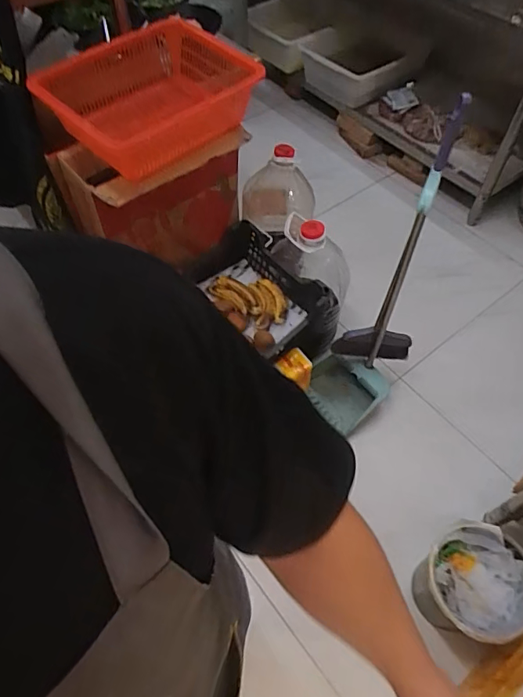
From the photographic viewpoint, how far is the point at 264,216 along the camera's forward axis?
5.977 ft

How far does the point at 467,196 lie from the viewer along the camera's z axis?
6.639 feet

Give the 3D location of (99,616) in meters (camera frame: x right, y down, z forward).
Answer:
(-0.074, 0.122, 0.216)

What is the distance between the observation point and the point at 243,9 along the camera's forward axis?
200.3 centimetres

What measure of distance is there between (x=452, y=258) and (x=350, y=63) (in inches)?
38.66

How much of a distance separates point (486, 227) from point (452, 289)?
437mm

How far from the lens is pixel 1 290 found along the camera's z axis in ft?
0.60

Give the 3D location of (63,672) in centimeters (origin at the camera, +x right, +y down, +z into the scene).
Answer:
(-8.7, 14.1, 20.7)

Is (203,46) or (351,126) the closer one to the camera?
(203,46)

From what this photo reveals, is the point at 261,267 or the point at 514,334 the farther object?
the point at 514,334

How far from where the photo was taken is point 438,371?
67.54 inches

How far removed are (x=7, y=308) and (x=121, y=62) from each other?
1.07 m

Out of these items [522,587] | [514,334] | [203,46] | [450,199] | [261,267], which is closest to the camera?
[203,46]

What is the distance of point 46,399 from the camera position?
0.18 meters

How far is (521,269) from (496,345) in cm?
39.8

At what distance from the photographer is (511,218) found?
2066 millimetres

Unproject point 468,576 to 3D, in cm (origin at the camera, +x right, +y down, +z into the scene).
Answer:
(50.6, 55.6, 116.0)

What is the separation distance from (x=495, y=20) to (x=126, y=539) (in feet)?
5.99

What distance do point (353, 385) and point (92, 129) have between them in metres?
1.13

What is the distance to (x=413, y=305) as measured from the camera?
1.84 metres

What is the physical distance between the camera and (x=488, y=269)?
1.94 metres

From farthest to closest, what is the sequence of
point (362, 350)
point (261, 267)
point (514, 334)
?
point (514, 334) > point (362, 350) > point (261, 267)

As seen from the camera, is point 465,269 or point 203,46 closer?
point 203,46
